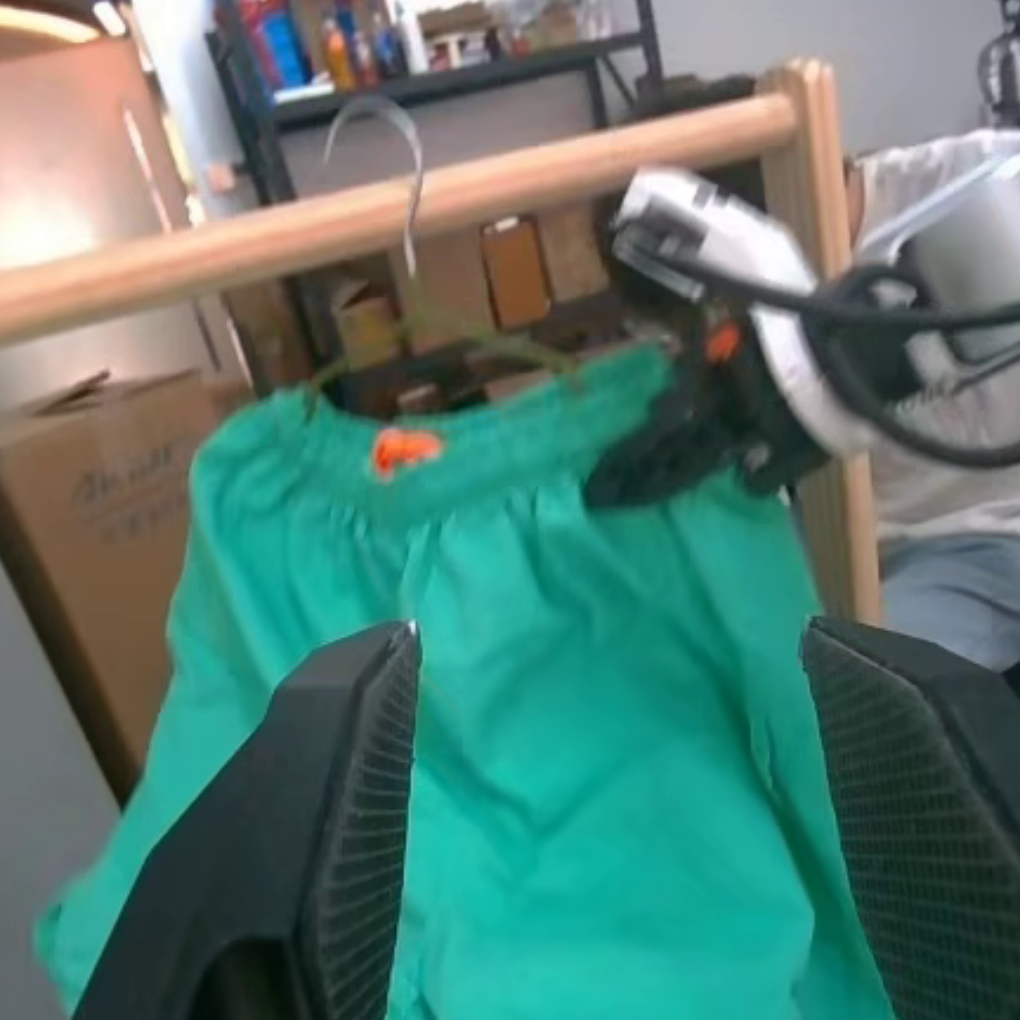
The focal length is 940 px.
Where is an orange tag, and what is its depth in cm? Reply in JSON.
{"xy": [400, 449], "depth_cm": 32.6}
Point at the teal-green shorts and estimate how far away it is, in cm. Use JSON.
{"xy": [671, 607], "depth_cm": 34.7}
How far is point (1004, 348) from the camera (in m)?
0.273
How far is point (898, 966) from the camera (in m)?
0.082
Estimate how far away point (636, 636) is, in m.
0.353
